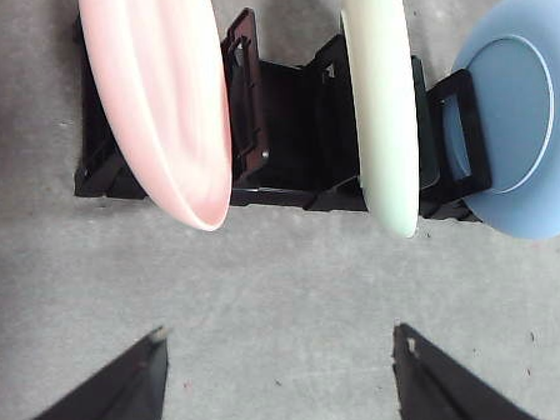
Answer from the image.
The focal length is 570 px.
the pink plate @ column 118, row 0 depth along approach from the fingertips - 13.2 cm.
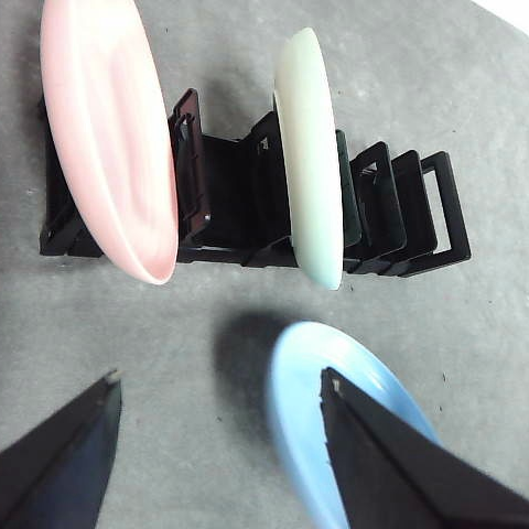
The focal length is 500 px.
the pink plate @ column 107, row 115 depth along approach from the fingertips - 21.1 cm.
